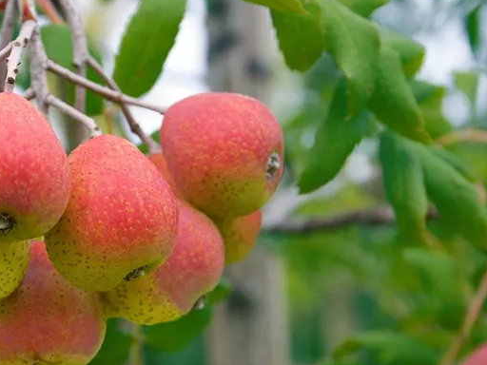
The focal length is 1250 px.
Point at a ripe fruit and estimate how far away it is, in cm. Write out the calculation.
Position in the image: (112, 217)
Endpoints: (99, 289), (126, 141)
Size in pixels = √((126 - 99)² + (289 - 141)²) = 150 px
Physical size ≈ 3.0 cm
Depth = focal length × physical size / size in pixels = 1250 × 3.0 / 150 = 25.0 cm
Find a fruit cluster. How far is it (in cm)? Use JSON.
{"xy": [34, 215], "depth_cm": 23.8}
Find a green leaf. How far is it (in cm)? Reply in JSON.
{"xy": [351, 48], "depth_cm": 30.1}
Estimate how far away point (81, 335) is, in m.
0.263
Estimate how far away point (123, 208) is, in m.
0.245
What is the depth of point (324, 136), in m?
0.311
